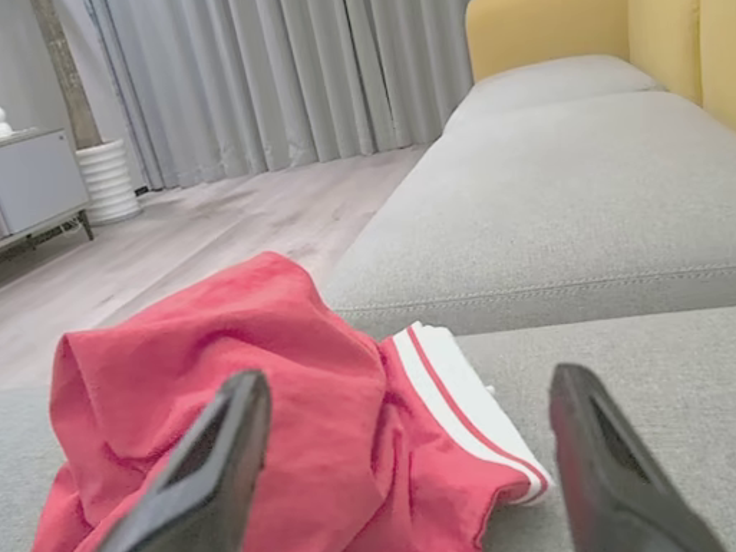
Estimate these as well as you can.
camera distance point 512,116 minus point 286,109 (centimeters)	-243
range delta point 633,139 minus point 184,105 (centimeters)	-300
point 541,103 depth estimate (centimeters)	163
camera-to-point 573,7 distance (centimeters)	269
